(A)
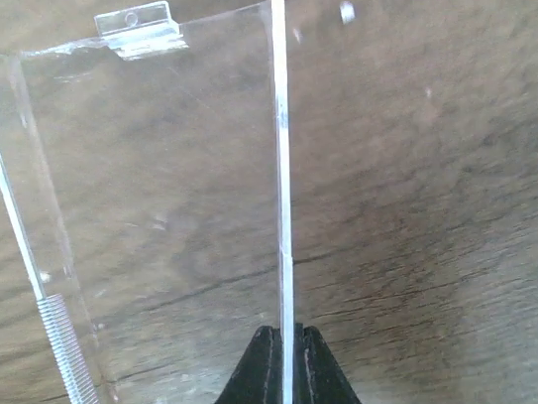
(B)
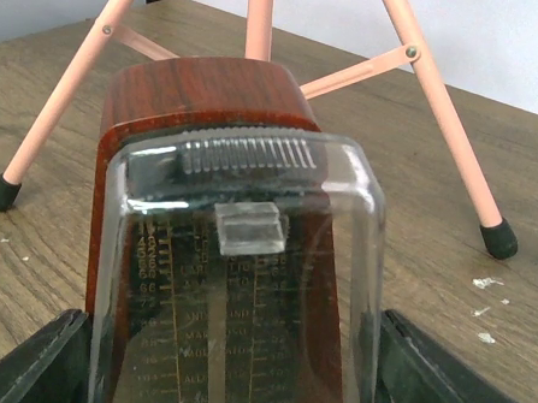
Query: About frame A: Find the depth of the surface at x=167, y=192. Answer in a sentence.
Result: The surface at x=167, y=192 is at a depth of 14.3 centimeters.
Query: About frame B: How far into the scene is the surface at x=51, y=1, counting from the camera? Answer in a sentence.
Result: The estimated depth of the surface at x=51, y=1 from the camera is 67.1 centimeters.
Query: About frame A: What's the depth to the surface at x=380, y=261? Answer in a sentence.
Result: The camera is separated from the surface at x=380, y=261 by 11.6 centimeters.
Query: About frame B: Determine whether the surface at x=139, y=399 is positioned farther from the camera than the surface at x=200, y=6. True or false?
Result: False.
